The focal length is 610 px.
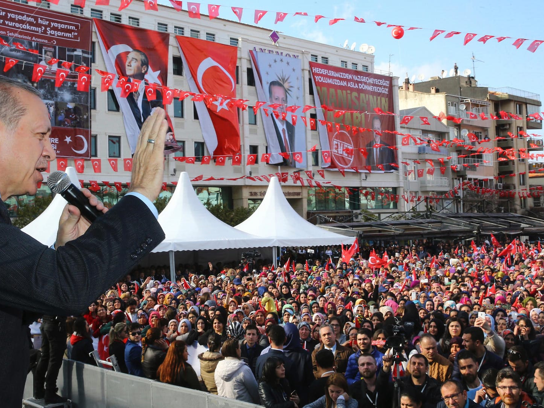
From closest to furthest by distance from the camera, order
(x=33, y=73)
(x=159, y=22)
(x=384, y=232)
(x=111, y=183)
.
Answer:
(x=33, y=73), (x=384, y=232), (x=111, y=183), (x=159, y=22)

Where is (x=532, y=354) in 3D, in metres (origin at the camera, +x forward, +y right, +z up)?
(7.64, 3.22, -1.86)

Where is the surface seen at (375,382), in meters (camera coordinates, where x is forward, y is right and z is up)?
(6.08, 1.03, -1.78)

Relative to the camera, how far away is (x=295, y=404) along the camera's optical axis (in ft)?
18.9

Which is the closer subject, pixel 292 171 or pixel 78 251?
pixel 78 251

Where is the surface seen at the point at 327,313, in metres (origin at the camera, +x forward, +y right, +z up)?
(10.22, 0.92, -1.84)

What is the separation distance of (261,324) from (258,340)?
932mm

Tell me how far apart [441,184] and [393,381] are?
47613mm

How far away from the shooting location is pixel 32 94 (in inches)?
63.5

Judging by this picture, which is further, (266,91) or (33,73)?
(266,91)

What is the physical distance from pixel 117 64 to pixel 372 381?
28605 millimetres

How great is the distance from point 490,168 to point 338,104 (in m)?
26.0

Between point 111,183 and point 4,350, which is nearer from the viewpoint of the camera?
point 4,350

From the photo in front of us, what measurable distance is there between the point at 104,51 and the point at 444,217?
65.5 ft

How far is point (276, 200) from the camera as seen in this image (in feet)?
69.6

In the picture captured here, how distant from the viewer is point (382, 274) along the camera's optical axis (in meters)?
16.4

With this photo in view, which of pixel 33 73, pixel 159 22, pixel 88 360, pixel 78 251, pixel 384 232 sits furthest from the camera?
pixel 159 22

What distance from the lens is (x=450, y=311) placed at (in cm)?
924

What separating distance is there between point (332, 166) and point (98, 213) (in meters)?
40.2

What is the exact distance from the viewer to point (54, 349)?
7707mm

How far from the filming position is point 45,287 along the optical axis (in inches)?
50.5

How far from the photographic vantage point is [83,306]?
1.32 metres

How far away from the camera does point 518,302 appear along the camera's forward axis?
11.0m
